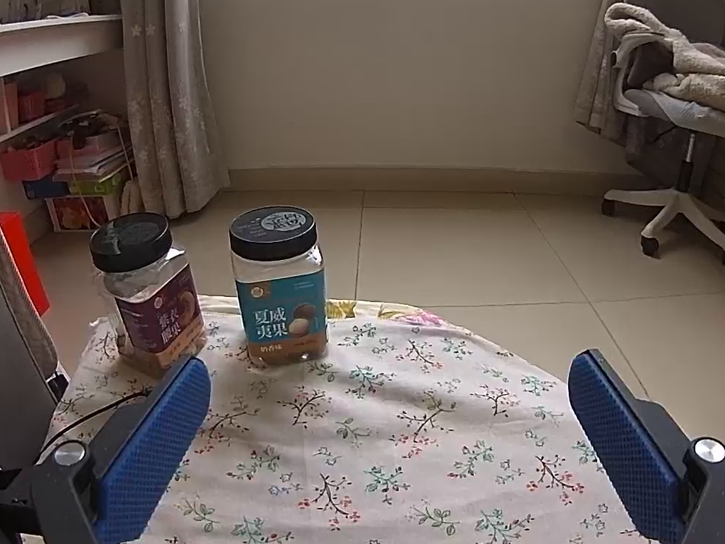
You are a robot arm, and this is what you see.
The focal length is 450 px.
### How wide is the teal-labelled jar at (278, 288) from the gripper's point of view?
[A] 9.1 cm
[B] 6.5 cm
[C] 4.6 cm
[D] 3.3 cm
A

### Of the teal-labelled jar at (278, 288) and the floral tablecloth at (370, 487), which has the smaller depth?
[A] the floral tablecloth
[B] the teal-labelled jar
A

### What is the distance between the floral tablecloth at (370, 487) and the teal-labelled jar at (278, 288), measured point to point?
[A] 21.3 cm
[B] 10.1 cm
A

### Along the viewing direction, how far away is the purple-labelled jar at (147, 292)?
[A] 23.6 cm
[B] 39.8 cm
B

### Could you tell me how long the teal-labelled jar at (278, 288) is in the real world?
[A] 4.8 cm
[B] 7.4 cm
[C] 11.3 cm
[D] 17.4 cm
D

